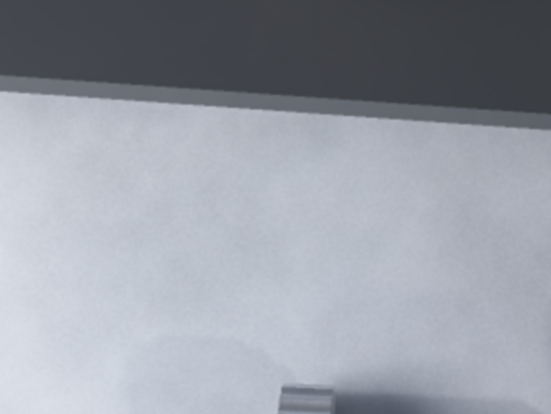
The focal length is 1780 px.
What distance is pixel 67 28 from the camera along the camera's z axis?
36.8 cm

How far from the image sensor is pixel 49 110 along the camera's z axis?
1.603 ft

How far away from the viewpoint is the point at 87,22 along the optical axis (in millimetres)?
368

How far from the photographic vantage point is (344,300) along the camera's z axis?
0.475 m

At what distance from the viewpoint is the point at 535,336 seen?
47.0 centimetres

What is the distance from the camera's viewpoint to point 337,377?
1.550ft

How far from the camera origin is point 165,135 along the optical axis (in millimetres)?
485

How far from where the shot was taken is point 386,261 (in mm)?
476
